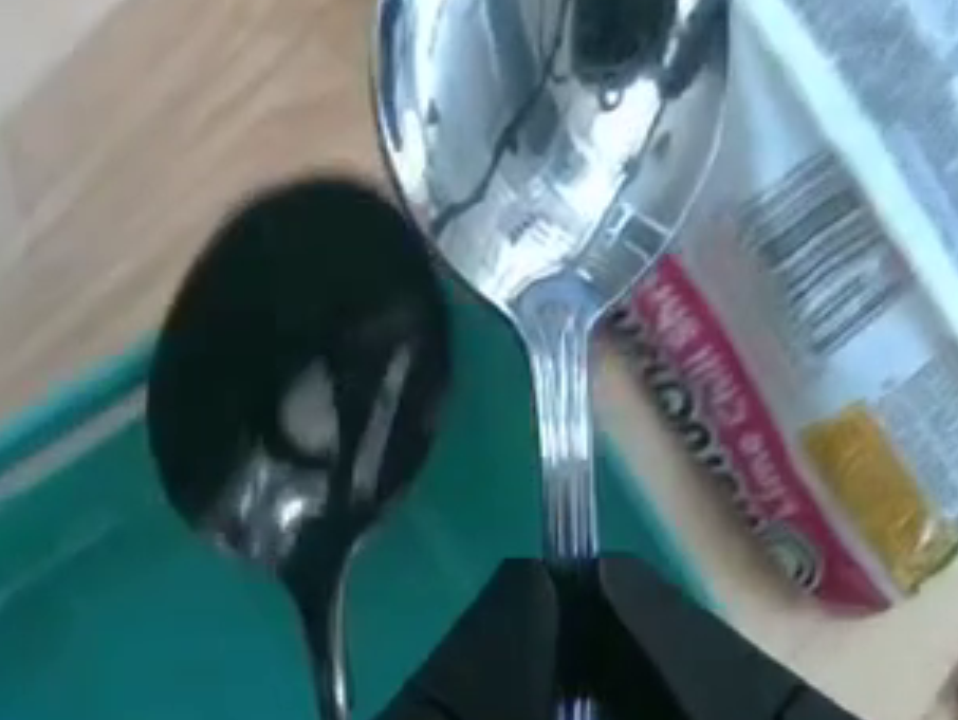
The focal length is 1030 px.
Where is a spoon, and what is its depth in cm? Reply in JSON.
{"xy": [299, 375], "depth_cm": 11.6}
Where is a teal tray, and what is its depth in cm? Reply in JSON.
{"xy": [23, 654], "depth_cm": 16.3}
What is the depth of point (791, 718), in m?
0.070
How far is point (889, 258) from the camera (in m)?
0.173
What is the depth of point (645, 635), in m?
0.084
